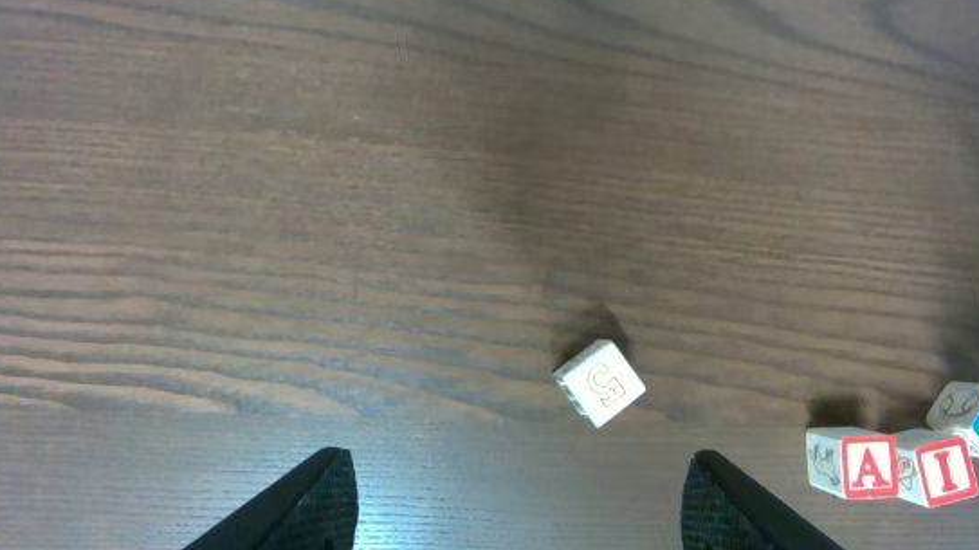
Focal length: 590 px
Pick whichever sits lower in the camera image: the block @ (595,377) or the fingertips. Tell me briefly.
In the camera image, the fingertips appear lower than the block @ (595,377).
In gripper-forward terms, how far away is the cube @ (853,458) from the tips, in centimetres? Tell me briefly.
The cube @ (853,458) is 14.8 centimetres ahead.
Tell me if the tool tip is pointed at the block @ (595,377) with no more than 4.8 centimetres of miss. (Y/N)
N
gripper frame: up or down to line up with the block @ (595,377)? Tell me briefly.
The gripper should go down.
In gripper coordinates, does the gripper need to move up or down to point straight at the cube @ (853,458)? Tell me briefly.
The gripper should go down.
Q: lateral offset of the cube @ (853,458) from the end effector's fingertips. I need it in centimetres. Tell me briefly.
16.9 centimetres to the right, approximately.
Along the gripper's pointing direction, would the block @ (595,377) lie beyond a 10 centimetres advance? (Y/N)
Y
